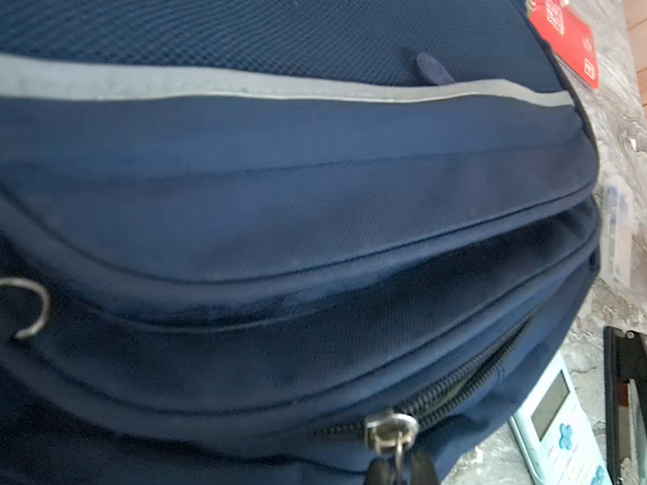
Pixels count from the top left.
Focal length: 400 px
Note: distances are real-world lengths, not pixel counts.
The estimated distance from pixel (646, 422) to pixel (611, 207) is 22.5 cm.
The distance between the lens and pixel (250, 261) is 8.8 cm.
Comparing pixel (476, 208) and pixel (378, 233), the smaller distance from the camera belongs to pixel (378, 233).
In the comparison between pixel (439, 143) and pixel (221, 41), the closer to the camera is pixel (221, 41).
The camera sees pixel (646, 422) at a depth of 33.1 cm.
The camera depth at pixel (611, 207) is 42.1 cm.
